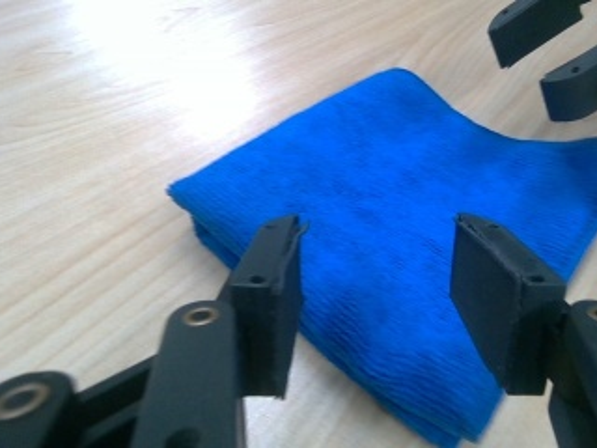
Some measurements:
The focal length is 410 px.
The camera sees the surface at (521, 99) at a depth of 25 centimetres.
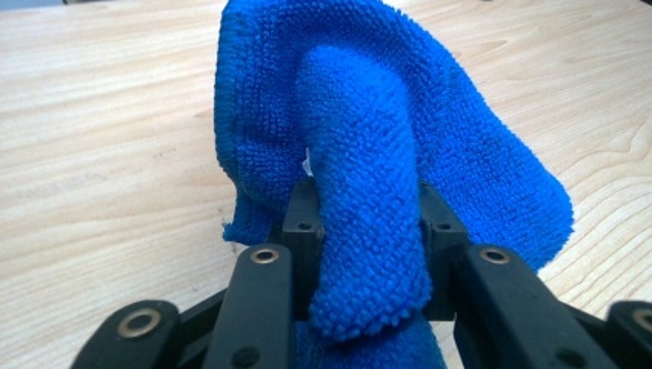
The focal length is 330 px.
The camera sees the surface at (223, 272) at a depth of 17 centimetres.
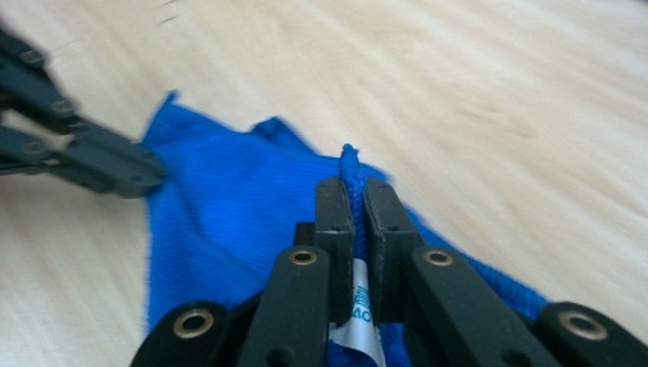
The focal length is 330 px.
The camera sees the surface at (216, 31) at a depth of 25 centimetres.
